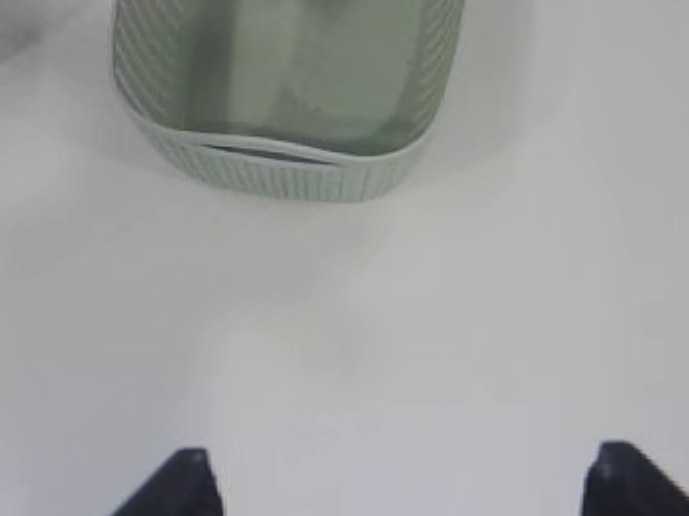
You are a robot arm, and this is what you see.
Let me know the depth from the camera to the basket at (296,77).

Depth: 52.8 cm.

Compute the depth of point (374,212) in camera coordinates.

Its depth is about 50.5 cm.

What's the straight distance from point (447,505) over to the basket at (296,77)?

It's about 24.0 cm.

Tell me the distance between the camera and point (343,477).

Close to 46.3 cm.

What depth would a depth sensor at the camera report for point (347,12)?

Somewhere near 54.0 cm.

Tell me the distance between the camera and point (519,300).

Roughly 49.2 cm.

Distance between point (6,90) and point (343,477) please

Roughly 26.9 cm.

